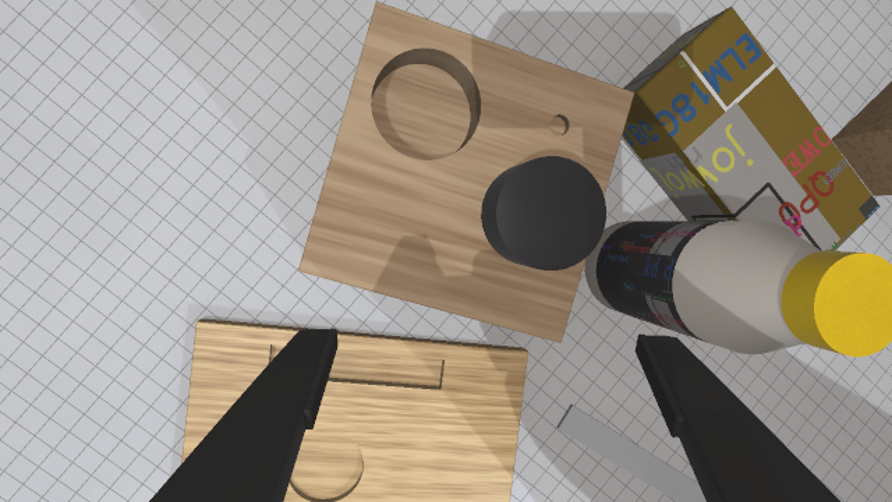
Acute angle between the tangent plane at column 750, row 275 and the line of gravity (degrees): 21 deg
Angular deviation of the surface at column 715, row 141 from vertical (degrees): 90 deg
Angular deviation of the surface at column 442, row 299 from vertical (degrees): 90 deg
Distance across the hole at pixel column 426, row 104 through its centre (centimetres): 4.6 centimeters
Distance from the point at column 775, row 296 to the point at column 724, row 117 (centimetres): 11.7 centimeters
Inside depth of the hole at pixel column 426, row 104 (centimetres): 2.4 centimeters
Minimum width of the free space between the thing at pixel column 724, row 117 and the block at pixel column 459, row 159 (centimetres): 0.5 centimeters
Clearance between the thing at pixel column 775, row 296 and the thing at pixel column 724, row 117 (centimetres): 1.7 centimeters
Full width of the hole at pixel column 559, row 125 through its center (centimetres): 0.9 centimeters
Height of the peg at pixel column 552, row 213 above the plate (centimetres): 2.8 centimeters
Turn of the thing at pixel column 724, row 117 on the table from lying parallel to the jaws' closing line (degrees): 47 deg
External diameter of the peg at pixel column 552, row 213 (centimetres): 4.4 centimeters
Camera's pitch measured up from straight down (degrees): 9 deg
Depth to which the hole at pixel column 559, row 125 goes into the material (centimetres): 0.5 centimeters
